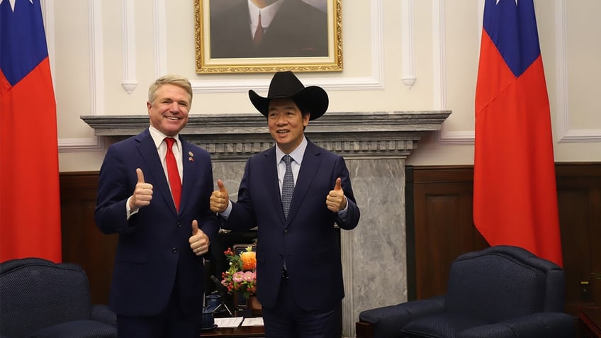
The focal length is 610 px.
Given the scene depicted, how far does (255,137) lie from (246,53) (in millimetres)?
618

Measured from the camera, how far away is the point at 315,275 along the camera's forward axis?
236 cm

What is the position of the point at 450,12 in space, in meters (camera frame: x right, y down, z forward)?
(1.08, -1.13, 4.36)

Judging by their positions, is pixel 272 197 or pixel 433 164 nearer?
pixel 272 197

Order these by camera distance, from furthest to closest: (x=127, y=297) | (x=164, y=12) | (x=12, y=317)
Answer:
(x=164, y=12) > (x=12, y=317) > (x=127, y=297)

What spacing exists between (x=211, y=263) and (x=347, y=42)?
6.12ft

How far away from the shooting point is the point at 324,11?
433 cm

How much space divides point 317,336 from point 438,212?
7.39 feet

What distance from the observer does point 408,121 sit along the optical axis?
164 inches

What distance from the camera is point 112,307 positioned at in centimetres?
226

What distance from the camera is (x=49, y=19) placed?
14.1 ft

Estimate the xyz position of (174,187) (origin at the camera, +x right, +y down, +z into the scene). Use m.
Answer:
(-0.49, 0.07, 2.35)

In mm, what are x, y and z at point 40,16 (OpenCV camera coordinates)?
(-1730, -1012, 4027)

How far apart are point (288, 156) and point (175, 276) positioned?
2.15ft

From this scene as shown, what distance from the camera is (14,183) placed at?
388cm

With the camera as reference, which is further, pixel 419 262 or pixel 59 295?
pixel 419 262

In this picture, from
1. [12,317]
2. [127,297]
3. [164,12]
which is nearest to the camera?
[127,297]

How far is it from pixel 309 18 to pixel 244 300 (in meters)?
2.02

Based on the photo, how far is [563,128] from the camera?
14.3 feet

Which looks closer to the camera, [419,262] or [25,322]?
[25,322]

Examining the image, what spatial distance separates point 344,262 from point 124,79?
2.03m

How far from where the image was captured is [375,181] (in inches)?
168

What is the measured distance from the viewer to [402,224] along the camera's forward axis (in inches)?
168
